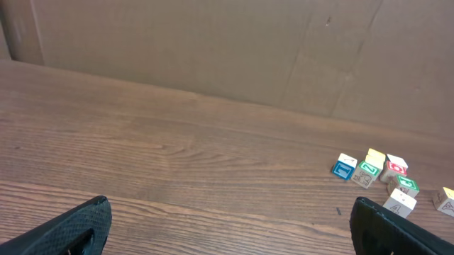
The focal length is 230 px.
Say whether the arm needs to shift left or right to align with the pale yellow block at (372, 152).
Right
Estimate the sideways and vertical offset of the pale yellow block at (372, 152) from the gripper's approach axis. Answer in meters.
0.279 m right, 0.165 m down
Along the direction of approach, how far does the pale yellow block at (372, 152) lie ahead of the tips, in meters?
0.305 m
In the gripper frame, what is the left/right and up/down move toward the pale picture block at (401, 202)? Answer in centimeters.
25.4 cm right, 17.3 cm down
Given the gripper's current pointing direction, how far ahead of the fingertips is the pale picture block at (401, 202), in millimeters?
181 mm
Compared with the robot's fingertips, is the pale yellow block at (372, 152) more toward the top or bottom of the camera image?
Top
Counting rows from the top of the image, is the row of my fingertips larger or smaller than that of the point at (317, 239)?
Smaller
